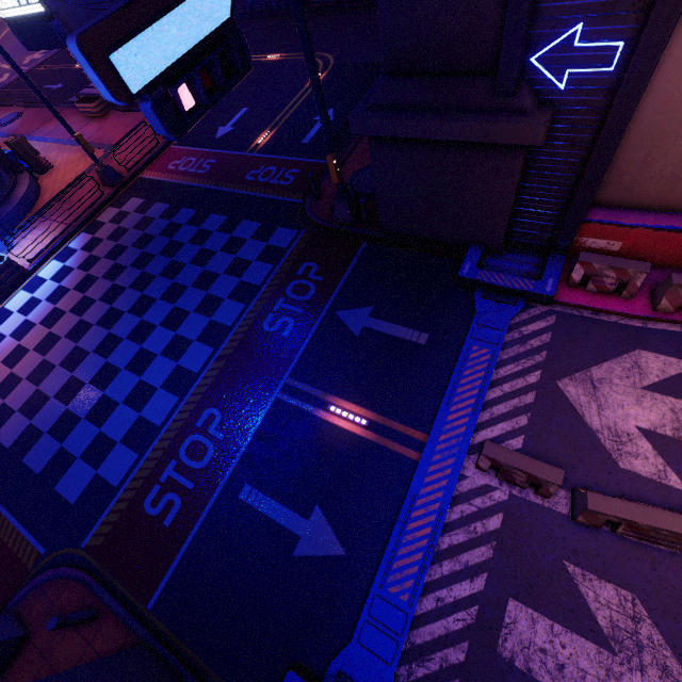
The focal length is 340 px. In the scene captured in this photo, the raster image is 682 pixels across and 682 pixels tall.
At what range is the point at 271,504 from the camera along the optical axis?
8.16m

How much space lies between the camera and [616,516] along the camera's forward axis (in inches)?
237

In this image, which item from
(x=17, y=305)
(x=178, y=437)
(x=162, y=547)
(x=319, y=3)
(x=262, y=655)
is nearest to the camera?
(x=262, y=655)

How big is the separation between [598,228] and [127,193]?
1995 cm

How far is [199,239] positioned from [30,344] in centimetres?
749

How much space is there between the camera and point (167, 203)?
16.0m

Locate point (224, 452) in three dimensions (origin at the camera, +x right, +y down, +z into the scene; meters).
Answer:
(-3.11, 2.97, 9.09)

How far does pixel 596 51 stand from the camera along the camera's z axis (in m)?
6.02

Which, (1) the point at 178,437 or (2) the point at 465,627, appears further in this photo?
(1) the point at 178,437

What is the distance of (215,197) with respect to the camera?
1538 centimetres

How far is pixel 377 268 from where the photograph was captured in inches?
441

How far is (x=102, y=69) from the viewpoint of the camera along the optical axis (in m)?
4.82

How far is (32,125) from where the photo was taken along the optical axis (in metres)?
25.1

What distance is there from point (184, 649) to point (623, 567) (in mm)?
8773

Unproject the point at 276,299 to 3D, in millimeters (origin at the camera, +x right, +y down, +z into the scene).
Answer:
(-2165, -1378, 11453)

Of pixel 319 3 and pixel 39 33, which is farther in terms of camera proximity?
pixel 319 3

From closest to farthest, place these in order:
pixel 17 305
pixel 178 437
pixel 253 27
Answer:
1. pixel 178 437
2. pixel 17 305
3. pixel 253 27

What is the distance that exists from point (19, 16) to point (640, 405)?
2118 centimetres

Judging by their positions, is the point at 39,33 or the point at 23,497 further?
the point at 39,33

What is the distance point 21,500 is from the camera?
9.67 m

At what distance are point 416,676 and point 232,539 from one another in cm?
450

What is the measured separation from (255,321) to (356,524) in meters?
6.73

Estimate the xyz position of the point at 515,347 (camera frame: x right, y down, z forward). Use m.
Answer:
(4.51, 0.18, 8.84)
